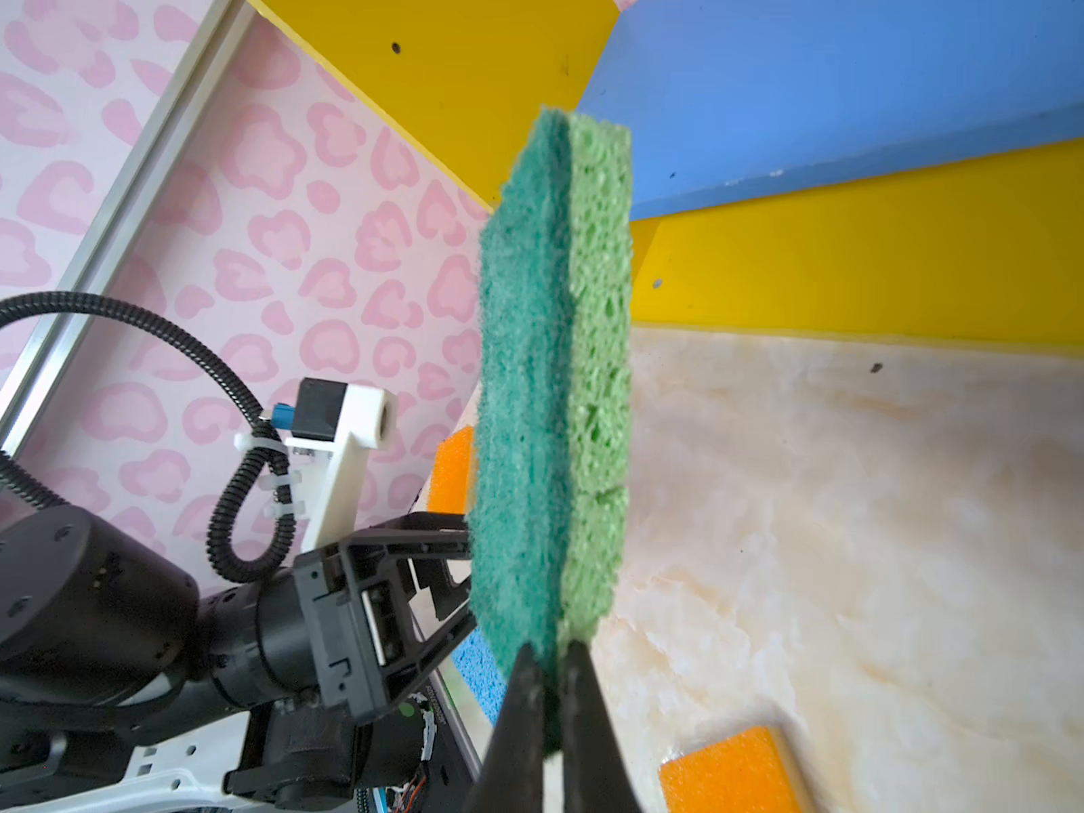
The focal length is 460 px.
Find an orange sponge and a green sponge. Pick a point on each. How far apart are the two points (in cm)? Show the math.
Orange sponge: pixel (744, 774), depth ≈ 22.7 cm
Green sponge: pixel (577, 179), depth ≈ 8.1 cm
Difference across the image ≈ 22.8 cm
Depth difference = 22.7 - 8.1 = 14.6 cm
Straight-line distance = √(difference across the image² + depth difference²) = √(22.8² + 14.6²) = 27.1 cm
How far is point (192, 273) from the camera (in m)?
0.506
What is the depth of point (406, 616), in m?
0.191
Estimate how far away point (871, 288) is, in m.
0.280
